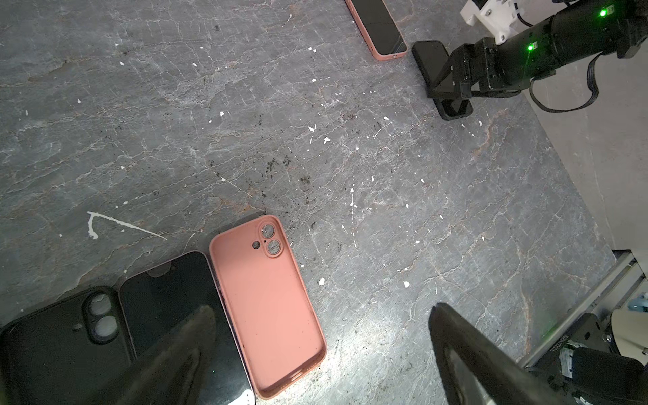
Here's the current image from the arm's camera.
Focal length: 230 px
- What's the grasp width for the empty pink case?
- 7.8 centimetres
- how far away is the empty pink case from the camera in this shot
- 23.0 centimetres
